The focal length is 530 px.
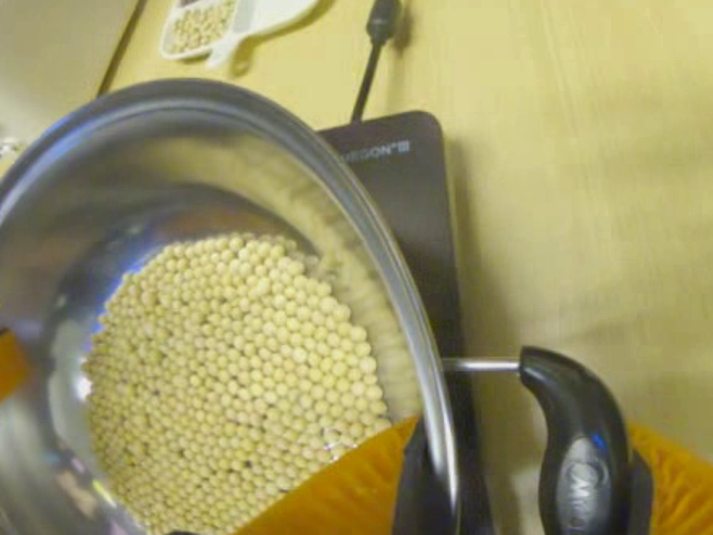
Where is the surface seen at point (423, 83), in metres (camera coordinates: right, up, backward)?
(0.036, 0.124, -0.291)

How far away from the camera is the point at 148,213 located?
23.3 centimetres

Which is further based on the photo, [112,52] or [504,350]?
[112,52]

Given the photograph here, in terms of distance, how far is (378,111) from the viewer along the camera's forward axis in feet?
0.974

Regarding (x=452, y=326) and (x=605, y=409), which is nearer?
(x=605, y=409)

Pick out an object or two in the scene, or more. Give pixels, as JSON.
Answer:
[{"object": "pot", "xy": [29, 268]}]

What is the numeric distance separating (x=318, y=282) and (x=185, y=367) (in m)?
0.084

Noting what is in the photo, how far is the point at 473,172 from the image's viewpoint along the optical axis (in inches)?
10.33

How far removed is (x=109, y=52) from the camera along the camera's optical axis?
0.390 metres

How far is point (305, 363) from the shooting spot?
21.0 cm

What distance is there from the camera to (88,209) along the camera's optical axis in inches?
9.00

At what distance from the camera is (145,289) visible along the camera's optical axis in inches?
9.87

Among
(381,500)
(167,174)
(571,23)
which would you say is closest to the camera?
(381,500)

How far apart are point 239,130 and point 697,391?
0.726 ft

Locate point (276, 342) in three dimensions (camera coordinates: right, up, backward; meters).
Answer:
(-0.035, -0.036, -0.218)

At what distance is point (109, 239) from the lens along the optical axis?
24.2 cm

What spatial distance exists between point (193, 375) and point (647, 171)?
24.7cm

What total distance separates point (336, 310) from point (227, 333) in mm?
57
